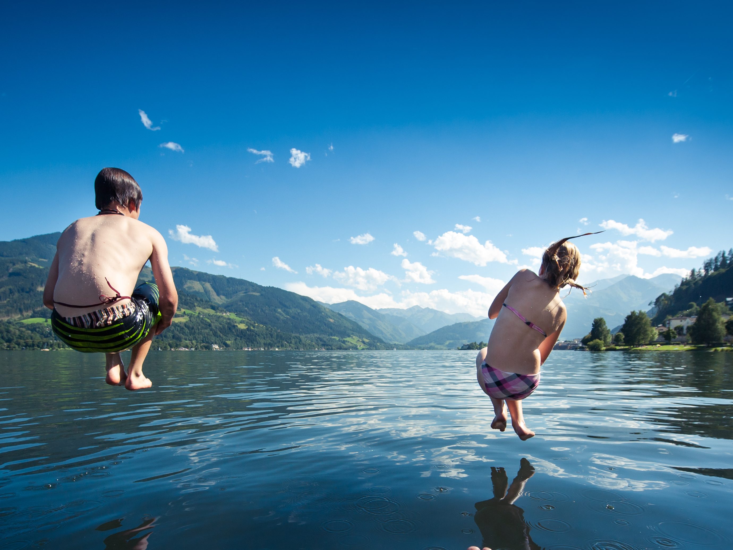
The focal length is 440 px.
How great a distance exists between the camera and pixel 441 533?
14.5 ft

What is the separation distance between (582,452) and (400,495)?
3.92 metres

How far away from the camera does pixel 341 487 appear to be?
5.81 meters

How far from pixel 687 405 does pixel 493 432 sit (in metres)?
7.99

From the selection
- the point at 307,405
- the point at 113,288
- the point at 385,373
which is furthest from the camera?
the point at 385,373

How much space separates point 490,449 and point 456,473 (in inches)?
67.5

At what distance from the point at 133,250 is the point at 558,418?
1070 cm

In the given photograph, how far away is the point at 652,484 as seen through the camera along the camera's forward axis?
5.97 meters

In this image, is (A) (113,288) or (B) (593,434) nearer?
(A) (113,288)

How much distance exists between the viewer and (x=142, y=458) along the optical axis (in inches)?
297

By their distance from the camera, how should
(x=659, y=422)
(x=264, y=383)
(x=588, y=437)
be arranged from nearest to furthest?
(x=588, y=437) → (x=659, y=422) → (x=264, y=383)

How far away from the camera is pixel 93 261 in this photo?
12.7 ft

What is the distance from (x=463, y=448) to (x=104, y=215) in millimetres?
6780

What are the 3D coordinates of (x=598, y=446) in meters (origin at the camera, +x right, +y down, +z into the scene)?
(4.21, 3.13, 8.08)

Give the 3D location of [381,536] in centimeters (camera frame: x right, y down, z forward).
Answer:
(14, 261, 439)

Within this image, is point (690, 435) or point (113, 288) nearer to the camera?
point (113, 288)

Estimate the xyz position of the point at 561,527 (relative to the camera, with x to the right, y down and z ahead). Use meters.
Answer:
(2.00, 2.61, 4.57)

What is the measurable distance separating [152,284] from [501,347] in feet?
13.9

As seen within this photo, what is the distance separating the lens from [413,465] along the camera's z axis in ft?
22.3

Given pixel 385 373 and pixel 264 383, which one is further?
pixel 385 373

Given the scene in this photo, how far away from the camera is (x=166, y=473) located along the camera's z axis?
658cm

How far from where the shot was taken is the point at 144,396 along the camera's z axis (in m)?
17.1

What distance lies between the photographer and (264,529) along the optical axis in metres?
4.56
